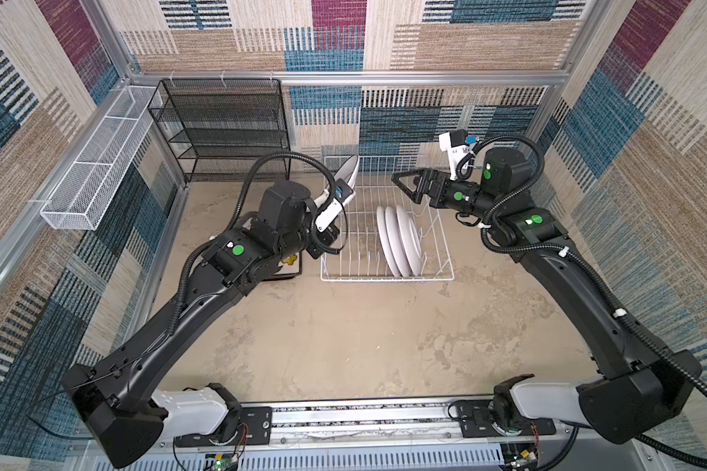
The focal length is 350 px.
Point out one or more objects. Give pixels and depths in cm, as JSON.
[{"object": "black mesh shelf rack", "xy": [219, 129], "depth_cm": 111.7}]
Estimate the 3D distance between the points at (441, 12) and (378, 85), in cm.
24.6
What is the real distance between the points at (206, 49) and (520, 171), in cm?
81.1
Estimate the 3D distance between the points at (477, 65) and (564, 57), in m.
0.23
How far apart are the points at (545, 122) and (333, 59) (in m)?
0.69
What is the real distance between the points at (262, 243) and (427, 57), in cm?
72.9
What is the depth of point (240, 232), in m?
0.52
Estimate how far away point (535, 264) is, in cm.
50.4
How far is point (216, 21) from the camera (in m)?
0.85
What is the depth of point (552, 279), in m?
0.49
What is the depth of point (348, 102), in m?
1.06
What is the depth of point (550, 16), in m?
0.86
